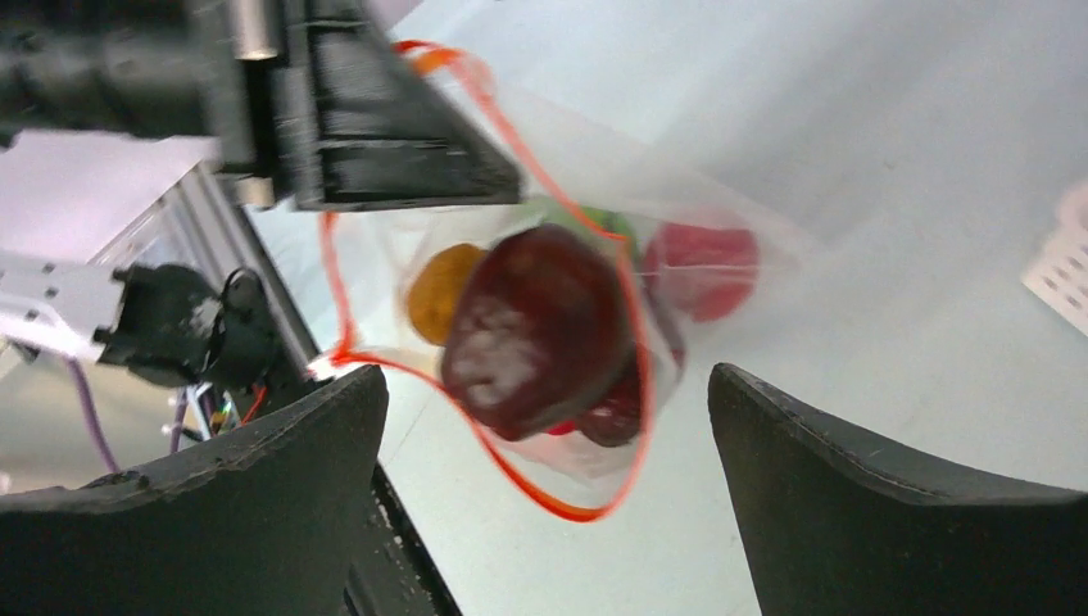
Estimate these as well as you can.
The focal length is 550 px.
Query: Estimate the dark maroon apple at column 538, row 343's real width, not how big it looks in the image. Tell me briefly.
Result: Around 7.7 cm across.
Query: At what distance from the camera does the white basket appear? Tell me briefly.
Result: About 32.1 cm from the camera.
